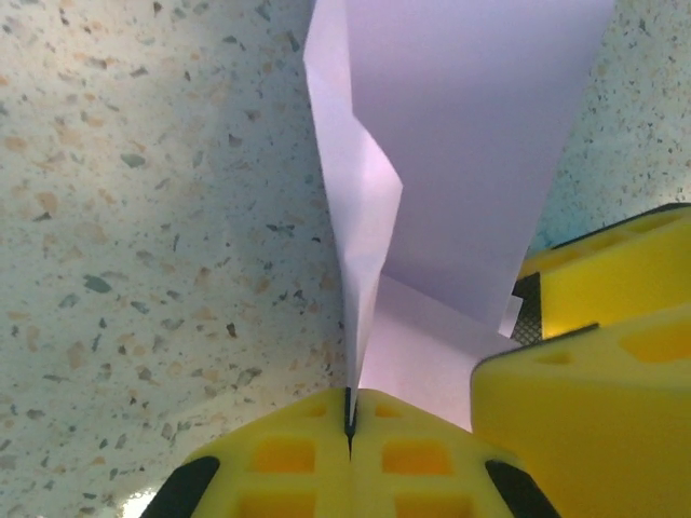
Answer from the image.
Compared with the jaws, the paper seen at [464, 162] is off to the right.
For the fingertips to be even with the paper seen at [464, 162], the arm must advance 5.4 cm.
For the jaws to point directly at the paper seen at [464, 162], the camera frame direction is up.
